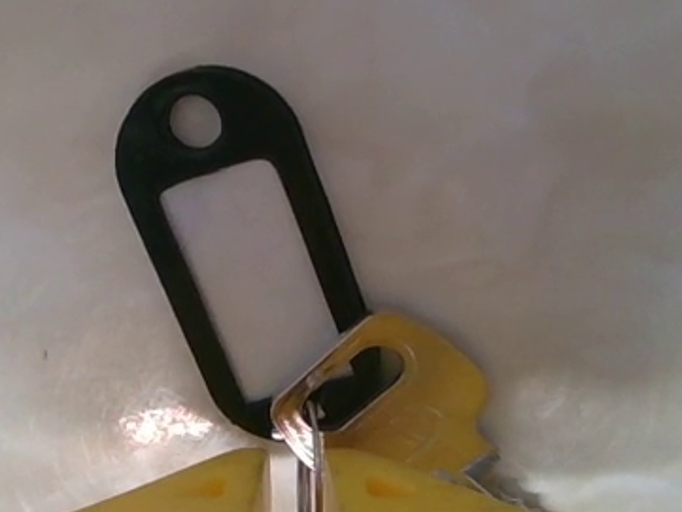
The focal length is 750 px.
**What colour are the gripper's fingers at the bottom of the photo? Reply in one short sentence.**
The gripper's fingers are yellow.

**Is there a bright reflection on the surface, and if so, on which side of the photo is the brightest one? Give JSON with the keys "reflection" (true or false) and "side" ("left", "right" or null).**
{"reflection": true, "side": "left"}

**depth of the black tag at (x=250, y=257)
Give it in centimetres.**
9.0 centimetres

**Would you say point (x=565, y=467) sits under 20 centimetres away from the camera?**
yes

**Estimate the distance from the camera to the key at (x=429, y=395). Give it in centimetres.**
9.4 centimetres

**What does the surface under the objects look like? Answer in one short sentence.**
It is a pale, slightly shiny surface with faint mottled markings.

